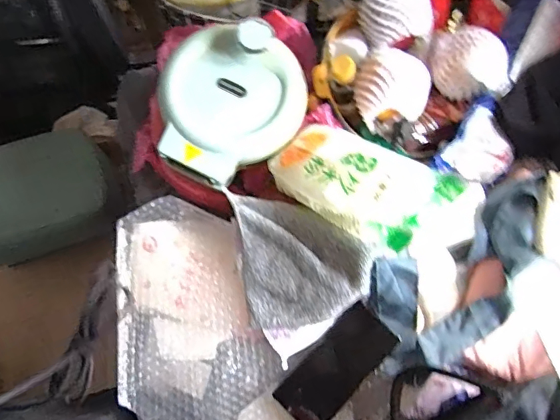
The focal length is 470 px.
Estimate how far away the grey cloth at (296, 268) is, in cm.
57.9
